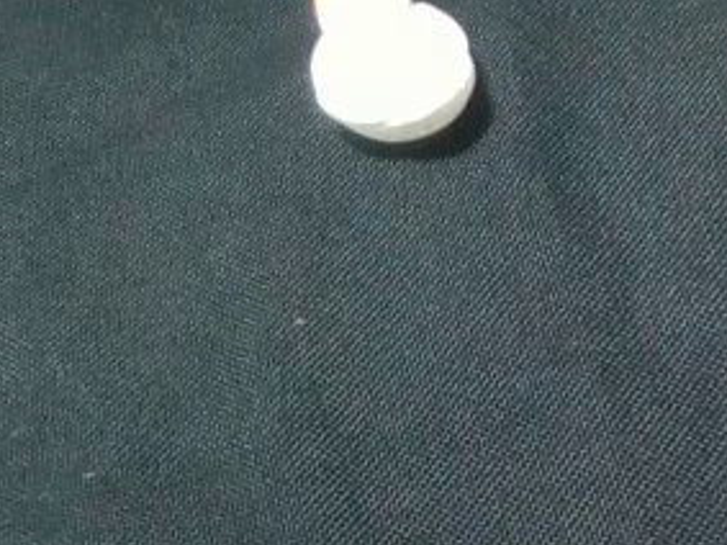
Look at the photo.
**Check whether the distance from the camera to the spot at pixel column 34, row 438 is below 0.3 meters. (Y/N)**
N

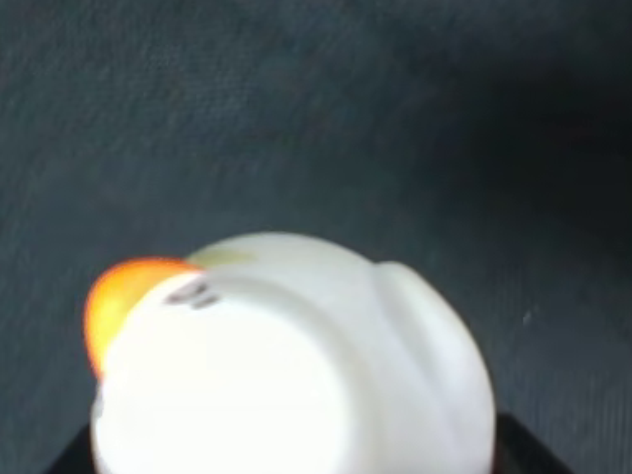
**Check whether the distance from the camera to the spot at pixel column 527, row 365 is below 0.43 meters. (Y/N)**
Y

